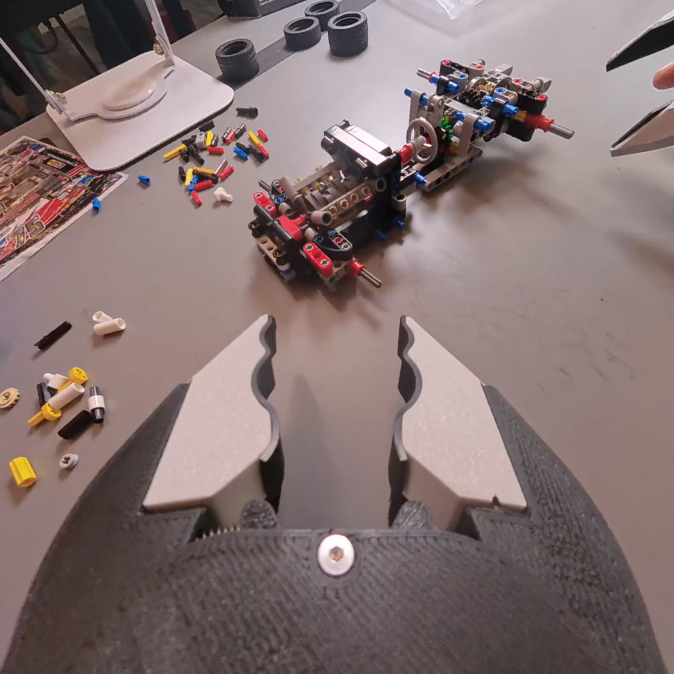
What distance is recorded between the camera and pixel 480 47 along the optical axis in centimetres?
31.2

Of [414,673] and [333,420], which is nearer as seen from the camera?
[414,673]

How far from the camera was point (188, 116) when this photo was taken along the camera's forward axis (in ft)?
1.067

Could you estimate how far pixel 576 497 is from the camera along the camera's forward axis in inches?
2.42

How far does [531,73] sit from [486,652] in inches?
15.60

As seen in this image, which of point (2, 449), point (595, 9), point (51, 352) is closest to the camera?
point (2, 449)

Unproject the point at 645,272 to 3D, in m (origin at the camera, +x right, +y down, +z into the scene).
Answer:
(0.174, -0.036, 0.173)

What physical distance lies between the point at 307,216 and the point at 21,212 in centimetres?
30.1

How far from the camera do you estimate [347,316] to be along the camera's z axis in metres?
0.187

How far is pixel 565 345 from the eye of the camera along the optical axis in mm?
160

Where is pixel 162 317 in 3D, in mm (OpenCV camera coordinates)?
(-118, -13, 207)

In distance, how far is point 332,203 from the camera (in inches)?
6.86

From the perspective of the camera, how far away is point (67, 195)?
293 millimetres

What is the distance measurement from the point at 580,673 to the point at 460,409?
0.051m

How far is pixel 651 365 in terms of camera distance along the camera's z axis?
14.9 cm

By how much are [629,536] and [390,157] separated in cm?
20.6

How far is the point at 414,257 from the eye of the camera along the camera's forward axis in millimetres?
201

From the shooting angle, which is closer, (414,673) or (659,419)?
(414,673)

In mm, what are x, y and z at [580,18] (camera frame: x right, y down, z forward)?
(240, -313, 311)

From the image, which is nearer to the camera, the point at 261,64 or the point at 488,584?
the point at 488,584

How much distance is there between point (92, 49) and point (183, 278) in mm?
2640

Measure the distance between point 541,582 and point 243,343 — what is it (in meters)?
0.099

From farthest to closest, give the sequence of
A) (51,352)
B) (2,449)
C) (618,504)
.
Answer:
(51,352) > (2,449) > (618,504)
